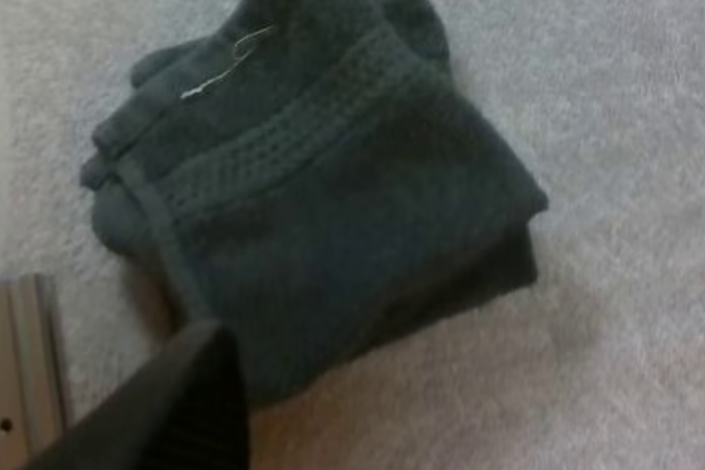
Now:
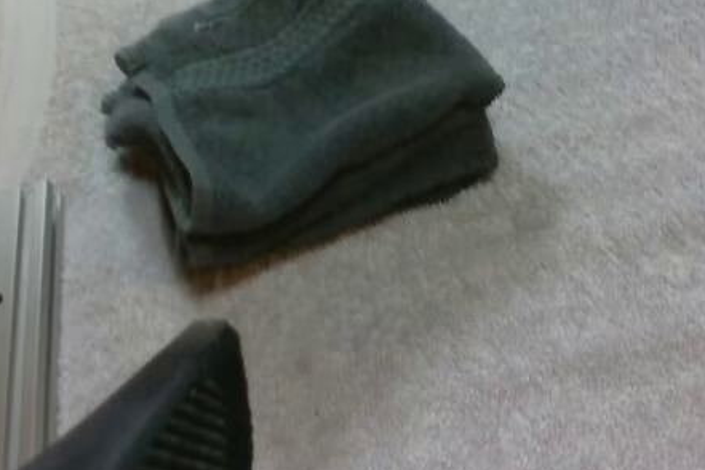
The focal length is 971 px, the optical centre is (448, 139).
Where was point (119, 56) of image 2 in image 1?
[95, 137]
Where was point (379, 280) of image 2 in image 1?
[413, 402]
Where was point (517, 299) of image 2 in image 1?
[557, 431]
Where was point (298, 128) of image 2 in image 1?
[319, 249]
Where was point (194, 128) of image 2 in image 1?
[205, 266]
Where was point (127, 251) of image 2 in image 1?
[134, 352]
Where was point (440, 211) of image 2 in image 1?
[473, 319]
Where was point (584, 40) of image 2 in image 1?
[627, 98]
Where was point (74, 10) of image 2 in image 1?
[18, 8]
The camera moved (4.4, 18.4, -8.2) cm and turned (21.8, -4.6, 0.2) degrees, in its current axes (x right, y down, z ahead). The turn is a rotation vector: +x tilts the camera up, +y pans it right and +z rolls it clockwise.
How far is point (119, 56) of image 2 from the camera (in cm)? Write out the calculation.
In image 1: (95, 137)
Lens distortion: small
With the camera's turn undone = (95, 137) rotated by (-21.8, 4.6, -0.2) degrees = (160, 521)
Shift in y = 521 - 56 = 465 px
Pixels from centre = 521 - 139 = 382 px
Depth = (focal length × move down - pixels from centre × move ahead) / shift = (971 × 18.4 - 382 × (-8.2)) / 465 = (17866.4 - (-3132.4)) / 465 = 20998.8 / 465 = 45.2 cm
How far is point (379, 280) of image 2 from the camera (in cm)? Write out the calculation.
In image 1: (413, 402)
Lens distortion: small
With the camera's turn undone = (413, 402) rotated by (-21.8, 4.6, -0.2) degrees = (495, 870)
Shift in y = 870 - 280 = 590 px
Pixels from centre = 870 - 139 = 731 px
Depth = (focal length × move down - pixels from centre × move ahead) / shift = (971 × 18.4 - 731 × (-8.2)) / 590 = (17866.4 - (-5994.2)) / 590 = 23860.6 / 590 = 40.4 cm
